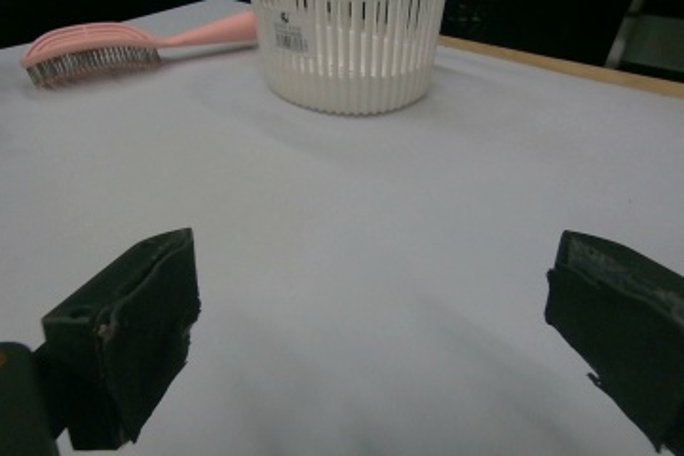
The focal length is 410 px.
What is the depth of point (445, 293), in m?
0.188
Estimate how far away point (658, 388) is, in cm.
6.4
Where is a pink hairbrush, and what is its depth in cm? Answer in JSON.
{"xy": [76, 52], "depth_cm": 38.6}
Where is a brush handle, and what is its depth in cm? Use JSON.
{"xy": [230, 29], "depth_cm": 43.0}
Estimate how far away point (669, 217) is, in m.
0.223
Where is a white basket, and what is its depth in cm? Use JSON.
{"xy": [348, 50], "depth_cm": 28.7}
